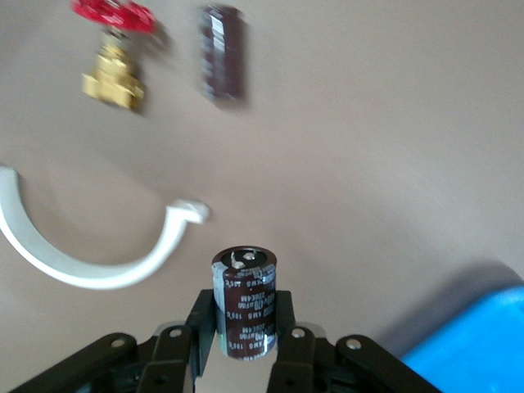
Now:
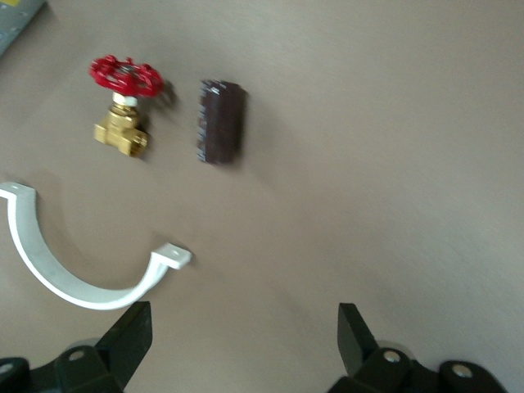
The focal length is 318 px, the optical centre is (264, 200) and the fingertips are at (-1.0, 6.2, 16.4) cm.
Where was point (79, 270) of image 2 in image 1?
[81, 251]
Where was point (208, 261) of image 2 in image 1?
[226, 212]
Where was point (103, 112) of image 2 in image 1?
[90, 61]
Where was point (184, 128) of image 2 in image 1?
[183, 70]
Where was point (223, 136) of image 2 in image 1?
[230, 67]
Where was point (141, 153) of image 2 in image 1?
[139, 105]
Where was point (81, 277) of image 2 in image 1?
[84, 258]
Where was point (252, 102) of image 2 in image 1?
[251, 31]
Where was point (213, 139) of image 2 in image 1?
[221, 71]
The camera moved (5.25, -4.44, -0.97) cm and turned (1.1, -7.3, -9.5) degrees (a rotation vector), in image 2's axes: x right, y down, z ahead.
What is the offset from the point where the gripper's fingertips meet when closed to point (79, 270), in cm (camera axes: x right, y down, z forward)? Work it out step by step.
Same point in image 1: (81, 251)
Lens distortion: small
With the camera's turn undone = (81, 251) rotated by (-1.1, 7.3, 9.5) degrees = (125, 228)
Parallax in x = 125 - 79 = 46 px
Pixels from centre = 125 - 264 = -139 px
Depth = (focal length * move right - pixels from centre * move ahead) / parallax = (318 * 5.25 - (-139) * (-0.97)) / 46 = (1669.5 - 134.83) / 46 = 1534.67 / 46 = 33.4 cm
Right of the camera: about -19.6 cm
Down from the camera: about 7.5 cm
Offset = (right, down, depth) - fingertips = (-19.6, 7.5, 33.4) - (-1.0, 6.2, 16.4) = (-18.6, 1.3, 17.0) cm
Between the fingers? no
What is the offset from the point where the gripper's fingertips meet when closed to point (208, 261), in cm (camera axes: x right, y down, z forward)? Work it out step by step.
Same point in image 1: (226, 212)
Lens distortion: small
With the camera's turn undone = (226, 212) rotated by (-1.1, 7.3, 9.5) degrees = (265, 215)
Parallax in x = 265 - 208 = 57 px
Pixels from centre = 265 - 264 = 1 px
Depth = (focal length * move right - pixels from centre * move ahead) / parallax = (318 * 5.25 - 1 * (-0.97)) / 57 = (1669.5 - (-0.97)) / 57 = 1670.47 / 57 = 29.3 cm
Right of the camera = (x - centre x) * depth / focal length = (208 - 264) * 29.3 / 318 = -5.2 cm
Down from the camera = (y - centre y) * depth / focal length = (261 - 200) * 29.3 / 318 = 5.6 cm
Offset = (right, down, depth) - fingertips = (-5.2, 5.6, 29.3) - (-1.0, 6.2, 16.4) = (-4.2, -0.6, 12.9) cm
Between the fingers? no
